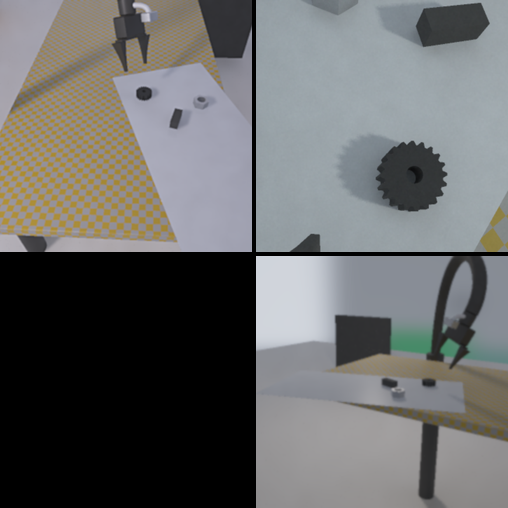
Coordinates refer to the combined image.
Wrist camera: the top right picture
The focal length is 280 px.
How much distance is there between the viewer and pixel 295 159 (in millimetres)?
201

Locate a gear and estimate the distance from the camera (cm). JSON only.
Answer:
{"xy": [423, 173], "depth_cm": 19.4}

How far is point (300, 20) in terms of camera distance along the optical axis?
234 millimetres

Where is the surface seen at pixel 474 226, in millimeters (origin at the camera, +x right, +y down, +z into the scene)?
(69, 76, 208)

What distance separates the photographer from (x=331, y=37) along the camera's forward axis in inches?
9.21

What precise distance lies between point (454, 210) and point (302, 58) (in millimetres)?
165

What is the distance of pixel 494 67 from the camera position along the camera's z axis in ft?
0.84

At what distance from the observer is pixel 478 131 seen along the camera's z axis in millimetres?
232

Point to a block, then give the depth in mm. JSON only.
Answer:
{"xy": [451, 24], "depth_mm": 231}

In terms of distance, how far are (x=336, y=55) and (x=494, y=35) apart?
15.3 centimetres

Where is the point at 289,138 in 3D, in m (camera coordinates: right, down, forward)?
(-0.066, 0.009, 0.204)

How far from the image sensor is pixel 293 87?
216 millimetres

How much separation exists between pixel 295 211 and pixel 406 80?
0.429ft

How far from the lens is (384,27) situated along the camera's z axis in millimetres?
246

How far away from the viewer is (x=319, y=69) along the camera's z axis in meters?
0.22
